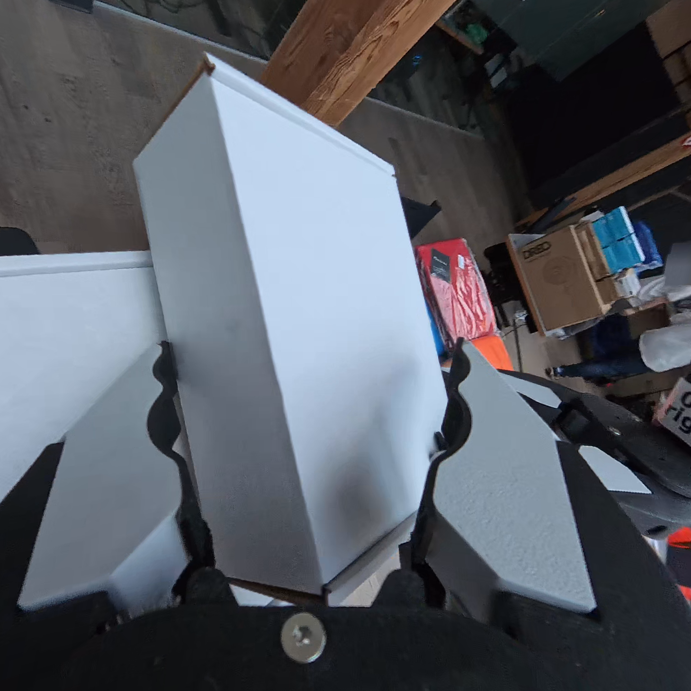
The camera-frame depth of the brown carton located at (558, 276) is 2.66 metres.
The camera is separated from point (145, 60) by 1.96 metres.
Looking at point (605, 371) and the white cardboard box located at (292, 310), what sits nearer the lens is the white cardboard box located at (292, 310).
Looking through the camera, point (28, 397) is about 0.10 metres away.
